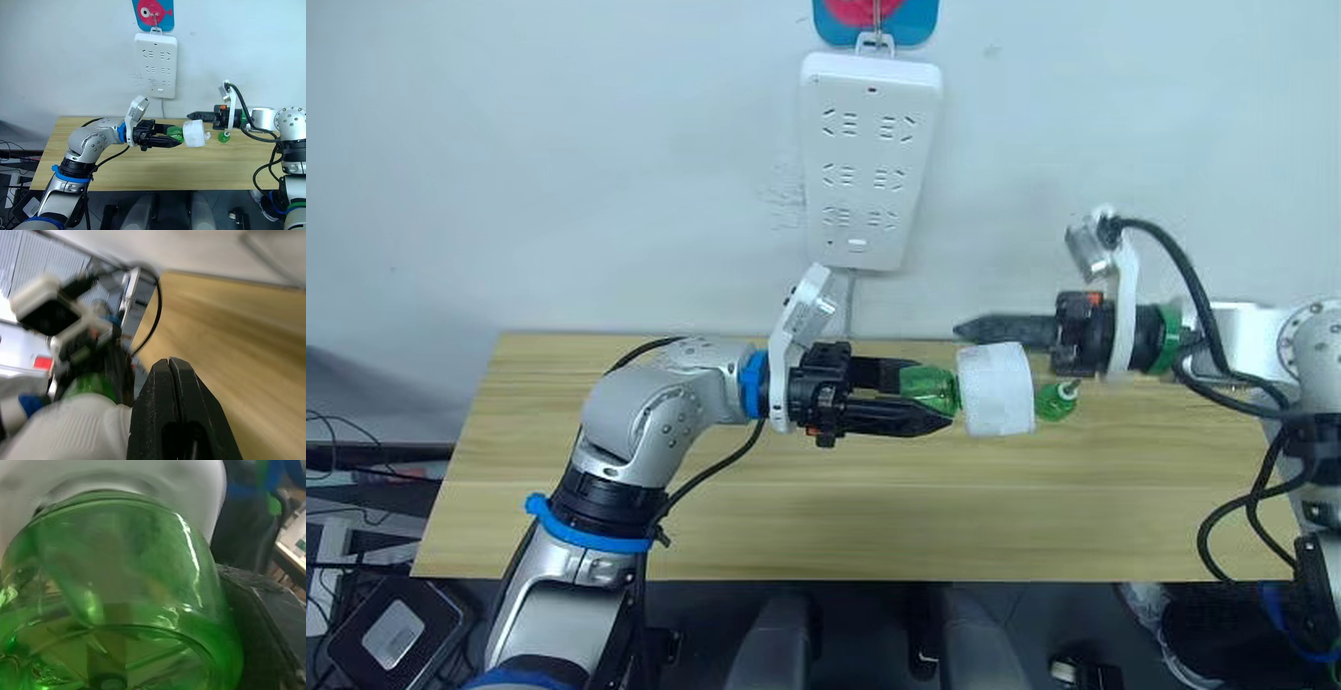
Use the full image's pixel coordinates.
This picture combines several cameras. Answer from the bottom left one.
Tell me the distance between the camera and the attached green bottle at (113, 617). Give it in cm. Number only. 6.8
what is distance between pixel (282, 606) and the attached green bottle at (113, 617)
Give it in cm. Number only. 2.8
How far do you reckon pixel (50, 607) is from pixel (261, 587)? Give it in cm. Number only. 3.6
How far is pixel (184, 657) from where the picture was taken? Give it in cm. Number only. 7.6
In three-dimensional space, how far apart are pixel (184, 657) and pixel (31, 470)? Give it in cm. Number only. 4.5
